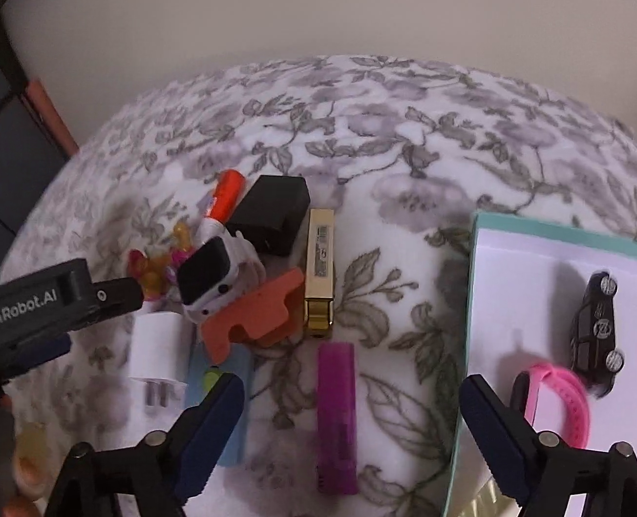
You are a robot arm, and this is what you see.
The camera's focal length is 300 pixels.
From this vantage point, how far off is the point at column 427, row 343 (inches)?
Close to 5.9 in.
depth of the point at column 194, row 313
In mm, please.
Approximately 165 mm.
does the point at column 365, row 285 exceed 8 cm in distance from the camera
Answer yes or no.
yes
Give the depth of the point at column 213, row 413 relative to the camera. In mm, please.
Depth: 80 mm.
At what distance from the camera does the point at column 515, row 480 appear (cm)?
Close to 5.0 cm.
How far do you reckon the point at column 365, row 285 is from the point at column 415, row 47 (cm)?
Straight line: 38.4 cm.
